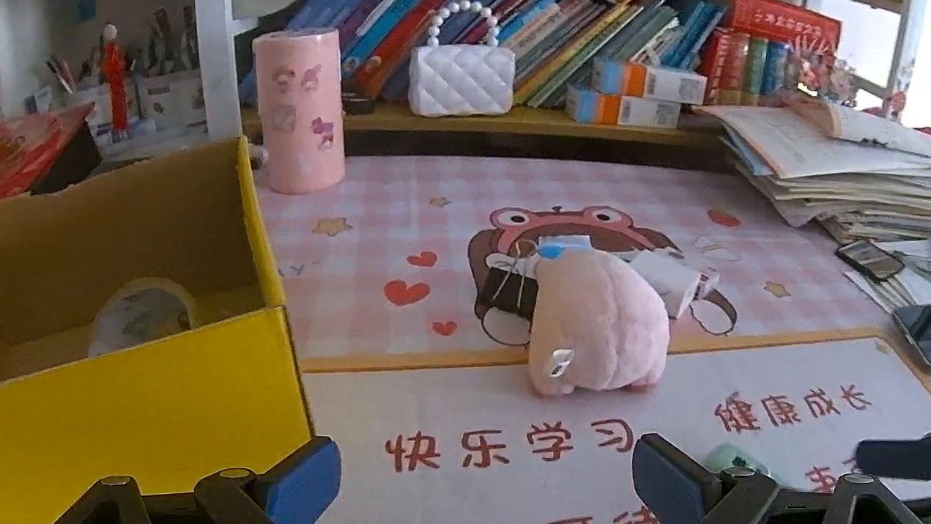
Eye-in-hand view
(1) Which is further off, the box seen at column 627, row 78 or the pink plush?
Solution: That's the box.
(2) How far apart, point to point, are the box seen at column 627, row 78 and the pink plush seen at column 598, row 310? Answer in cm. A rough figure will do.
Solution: I get 47 centimetres.
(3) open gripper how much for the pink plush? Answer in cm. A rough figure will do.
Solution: Around 8 centimetres across.
